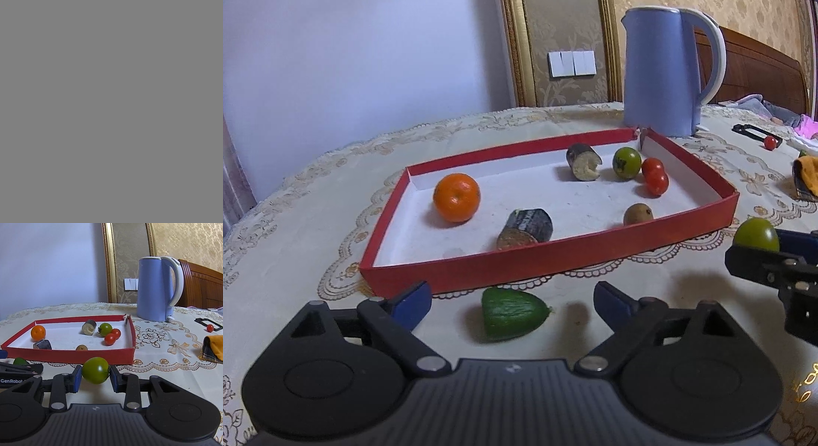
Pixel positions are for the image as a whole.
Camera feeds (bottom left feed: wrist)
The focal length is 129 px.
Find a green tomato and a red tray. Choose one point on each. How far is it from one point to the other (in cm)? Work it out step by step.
Green tomato: at (96, 370), depth ≈ 13.1 cm
Red tray: at (69, 356), depth ≈ 23.2 cm
Gap across the image ≈ 4.8 cm
Depth gap = 23.2 - 13.1 = 10.1 cm
Distance = sqrt(gap across the image^2 + depth gap^2) = sqrt(4.8^2 + 10.1^2) = 11.2 cm
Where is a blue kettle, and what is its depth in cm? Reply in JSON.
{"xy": [157, 289], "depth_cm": 37.9}
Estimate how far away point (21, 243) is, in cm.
82.5
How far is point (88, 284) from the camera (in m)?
1.016
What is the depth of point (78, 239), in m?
0.840
